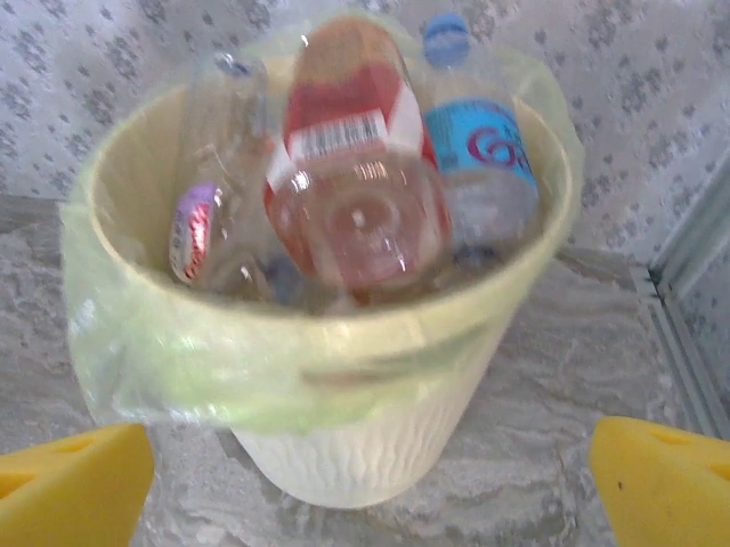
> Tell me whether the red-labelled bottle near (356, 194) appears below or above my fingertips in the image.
The red-labelled bottle near (356, 194) appears above the fingertips in the image.
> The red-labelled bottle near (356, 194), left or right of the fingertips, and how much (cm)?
Roughly 0.4 cm left.
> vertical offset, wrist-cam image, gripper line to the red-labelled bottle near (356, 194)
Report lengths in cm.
Go 3.0 cm up.
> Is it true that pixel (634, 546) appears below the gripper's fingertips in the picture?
Yes.
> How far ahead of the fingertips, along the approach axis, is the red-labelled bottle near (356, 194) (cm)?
Close to 8.6 cm.
